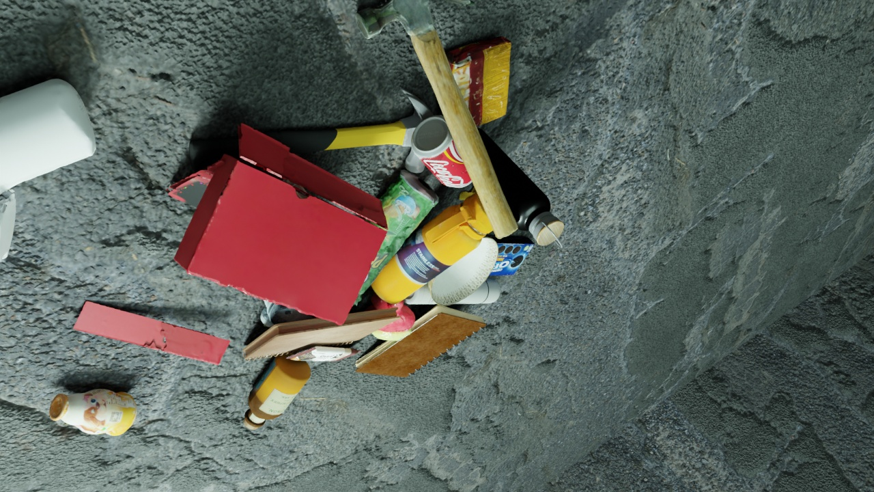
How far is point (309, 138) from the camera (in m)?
0.776
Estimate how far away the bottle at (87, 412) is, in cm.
88.7
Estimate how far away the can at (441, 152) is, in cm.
84.8
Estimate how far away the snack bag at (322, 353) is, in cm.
109.2
